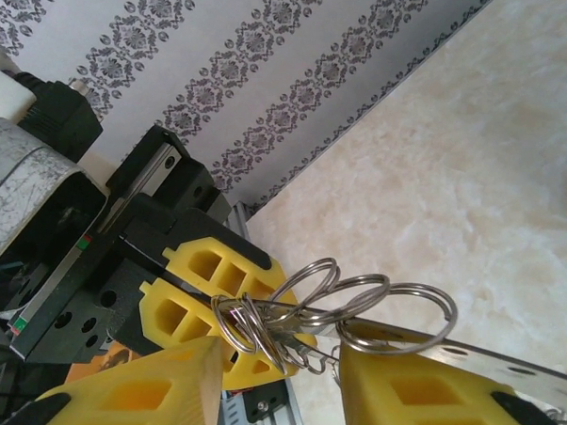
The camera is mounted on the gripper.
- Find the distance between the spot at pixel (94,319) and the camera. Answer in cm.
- ~14.6 centimeters.
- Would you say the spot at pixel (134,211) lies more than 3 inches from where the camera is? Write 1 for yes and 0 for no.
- 1
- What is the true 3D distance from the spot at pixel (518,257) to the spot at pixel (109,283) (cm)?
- ~39.3 centimeters.
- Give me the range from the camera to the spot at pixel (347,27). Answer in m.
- ~0.610 meters.
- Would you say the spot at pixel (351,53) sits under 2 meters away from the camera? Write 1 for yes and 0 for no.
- 1
